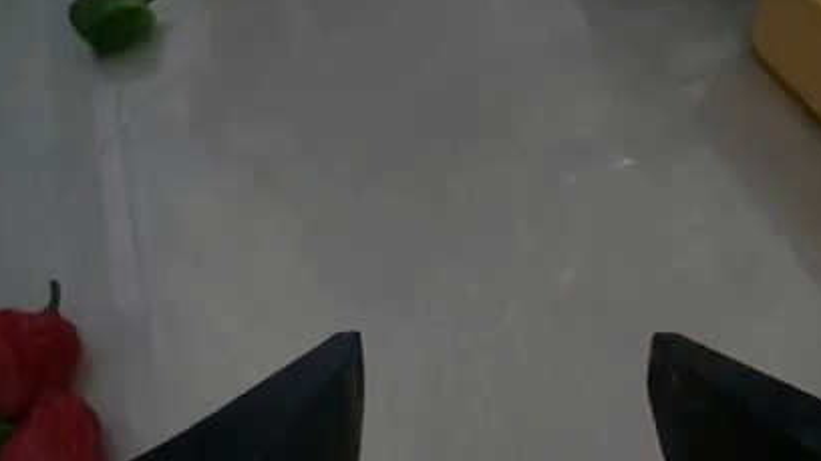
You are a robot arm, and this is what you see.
<question>What side-to-side motion aligns the claw with the small green pepper seen at (113, 21)?</question>
<answer>Just about 16.7 centimeters left.</answer>
<question>What is the depth gap between the gripper fingertips and the small green pepper seen at (113, 21), along the approach direction only?</question>
<answer>Around 22.0 centimeters forward.</answer>
<question>Check: the small red pepper seen at (29, 343) lies to the left of the end effector? Return a boolean.</question>
<answer>True</answer>
<question>The small red pepper seen at (29, 343): still ahead of the fingertips after they advance 4 centimeters in the direction they face? Return a boolean.</question>
<answer>True</answer>
